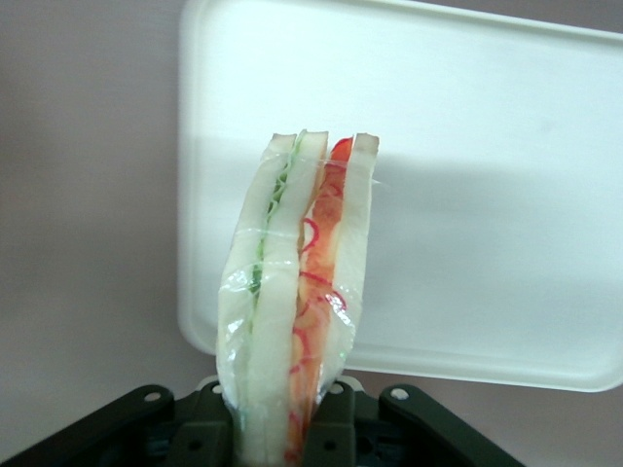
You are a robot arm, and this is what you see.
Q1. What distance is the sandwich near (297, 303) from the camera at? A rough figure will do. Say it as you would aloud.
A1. ten centimetres

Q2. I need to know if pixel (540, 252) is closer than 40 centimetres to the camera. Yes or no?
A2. yes

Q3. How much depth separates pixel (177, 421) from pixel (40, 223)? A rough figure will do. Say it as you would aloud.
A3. eighteen centimetres

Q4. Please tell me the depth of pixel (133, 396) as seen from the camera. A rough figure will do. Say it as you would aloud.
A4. eleven centimetres

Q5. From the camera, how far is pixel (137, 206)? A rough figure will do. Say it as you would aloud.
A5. twenty-eight centimetres

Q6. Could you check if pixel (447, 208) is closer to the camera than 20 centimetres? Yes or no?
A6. no

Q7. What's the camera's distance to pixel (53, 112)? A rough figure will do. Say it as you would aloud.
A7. twenty-five centimetres

